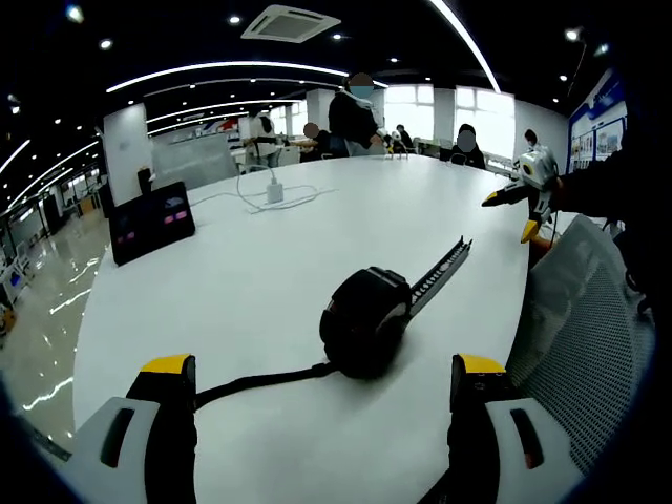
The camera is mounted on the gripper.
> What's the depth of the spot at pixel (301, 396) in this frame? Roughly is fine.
167 mm.
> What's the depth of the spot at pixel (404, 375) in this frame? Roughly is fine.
182 mm.
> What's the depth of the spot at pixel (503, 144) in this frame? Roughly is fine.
3183 mm.
